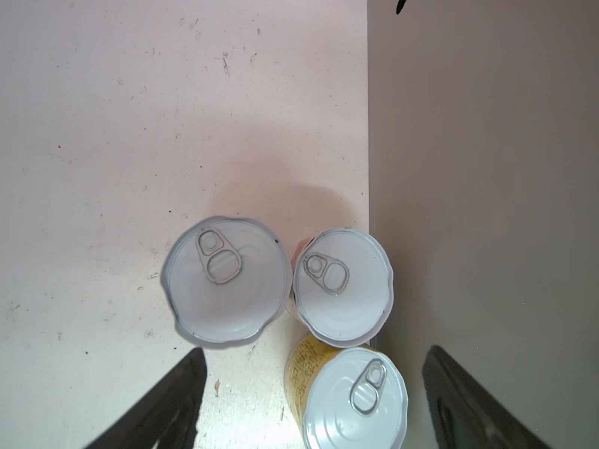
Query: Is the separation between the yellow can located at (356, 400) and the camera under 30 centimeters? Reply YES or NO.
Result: YES
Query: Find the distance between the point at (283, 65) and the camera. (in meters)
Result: ~0.253 meters
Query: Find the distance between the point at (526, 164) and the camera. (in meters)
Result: ~0.113 meters
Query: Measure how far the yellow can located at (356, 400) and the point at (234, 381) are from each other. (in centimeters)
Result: ~9.7 centimeters
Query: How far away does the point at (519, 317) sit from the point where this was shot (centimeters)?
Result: ~11.2 centimeters
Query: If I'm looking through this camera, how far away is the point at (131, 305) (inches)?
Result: ~7.6 inches
